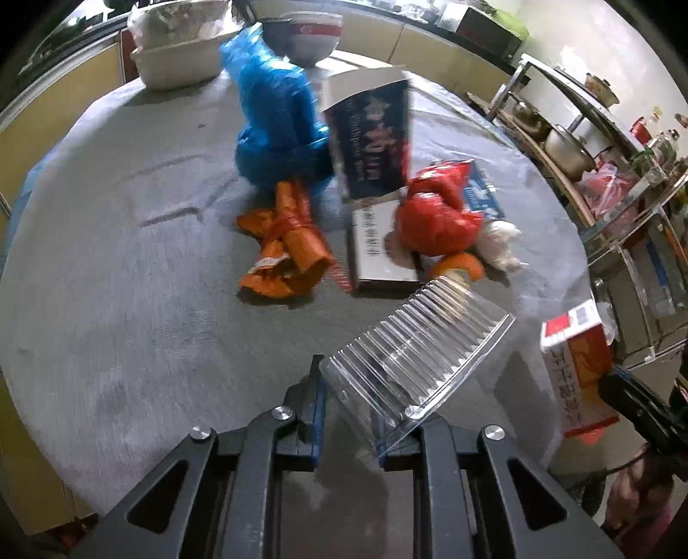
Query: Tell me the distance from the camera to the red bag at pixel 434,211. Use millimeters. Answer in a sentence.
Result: The red bag at pixel 434,211 sits about 144 millimeters away.
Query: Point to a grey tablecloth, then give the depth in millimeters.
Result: 128,257, 135 millimeters
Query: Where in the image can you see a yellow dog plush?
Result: I can't answer that: there isn't a yellow dog plush in the photo.
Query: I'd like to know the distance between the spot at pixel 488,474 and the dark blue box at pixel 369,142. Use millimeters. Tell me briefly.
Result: Just about 166 millimeters.
